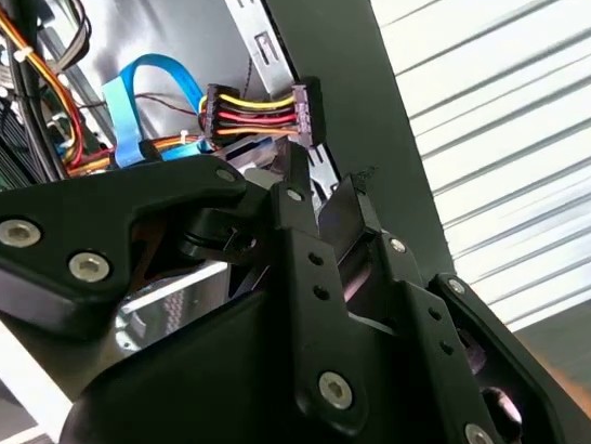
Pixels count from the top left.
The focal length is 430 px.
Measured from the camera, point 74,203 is 0.077 m away.
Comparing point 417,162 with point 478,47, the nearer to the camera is point 417,162.
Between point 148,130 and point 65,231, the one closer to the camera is point 65,231.
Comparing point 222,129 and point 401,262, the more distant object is point 222,129.
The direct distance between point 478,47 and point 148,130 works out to 0.270 m.
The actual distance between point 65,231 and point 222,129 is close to 0.119 m.
